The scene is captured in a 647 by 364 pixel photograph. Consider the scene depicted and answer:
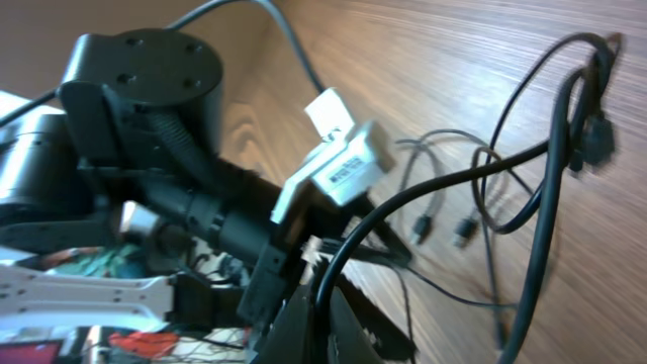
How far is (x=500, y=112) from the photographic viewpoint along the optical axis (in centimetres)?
32.3

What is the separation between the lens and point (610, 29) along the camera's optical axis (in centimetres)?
27.0

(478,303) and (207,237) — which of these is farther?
(478,303)

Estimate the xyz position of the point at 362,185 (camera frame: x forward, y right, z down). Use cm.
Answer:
(17.4, 2.2, 0.2)

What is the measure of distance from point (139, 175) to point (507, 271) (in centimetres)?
29.7

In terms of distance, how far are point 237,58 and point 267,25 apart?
11.1cm

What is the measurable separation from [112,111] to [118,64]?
0.022m

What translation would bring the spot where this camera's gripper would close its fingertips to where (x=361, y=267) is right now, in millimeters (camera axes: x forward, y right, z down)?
(318, 52, 74)

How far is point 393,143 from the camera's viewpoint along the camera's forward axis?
0.419 metres

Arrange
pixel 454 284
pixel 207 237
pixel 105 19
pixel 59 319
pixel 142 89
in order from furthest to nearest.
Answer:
pixel 105 19 > pixel 59 319 > pixel 454 284 > pixel 207 237 > pixel 142 89

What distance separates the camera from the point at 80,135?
161mm

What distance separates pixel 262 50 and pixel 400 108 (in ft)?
1.676

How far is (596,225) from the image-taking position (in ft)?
0.810

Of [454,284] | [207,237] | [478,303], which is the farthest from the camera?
[454,284]

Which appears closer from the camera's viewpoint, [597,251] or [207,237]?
[207,237]

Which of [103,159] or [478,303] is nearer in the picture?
[103,159]

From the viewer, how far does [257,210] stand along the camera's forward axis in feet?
0.662

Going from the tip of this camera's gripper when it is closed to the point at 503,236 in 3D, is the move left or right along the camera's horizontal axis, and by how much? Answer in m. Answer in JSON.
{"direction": "right", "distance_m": 0.166}

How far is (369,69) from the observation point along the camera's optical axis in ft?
1.601

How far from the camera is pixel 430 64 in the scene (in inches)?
15.92

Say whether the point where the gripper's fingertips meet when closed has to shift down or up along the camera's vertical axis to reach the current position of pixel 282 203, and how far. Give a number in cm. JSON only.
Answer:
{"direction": "up", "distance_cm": 2.1}

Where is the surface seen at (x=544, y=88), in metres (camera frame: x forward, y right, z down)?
(0.298, 0.205, -0.085)

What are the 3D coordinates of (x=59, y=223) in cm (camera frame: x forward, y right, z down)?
(17.8, -14.4, 2.4)

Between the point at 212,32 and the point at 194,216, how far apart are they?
71.9 cm

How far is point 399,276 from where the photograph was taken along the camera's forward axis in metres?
0.367

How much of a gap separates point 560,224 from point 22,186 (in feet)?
1.197

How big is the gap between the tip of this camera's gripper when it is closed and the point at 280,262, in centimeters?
8.3
